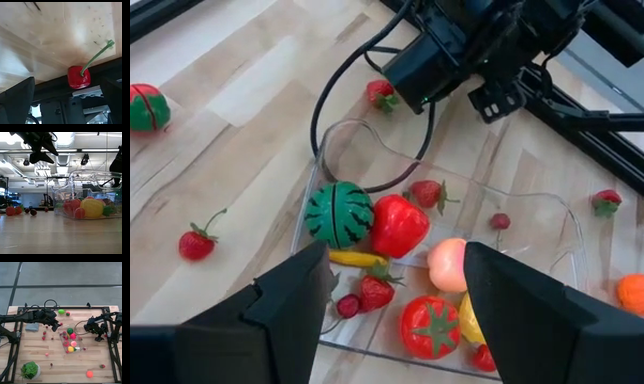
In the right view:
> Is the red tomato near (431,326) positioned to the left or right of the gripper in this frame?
right
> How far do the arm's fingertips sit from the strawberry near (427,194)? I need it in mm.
281 millimeters
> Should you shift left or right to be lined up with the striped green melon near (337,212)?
left
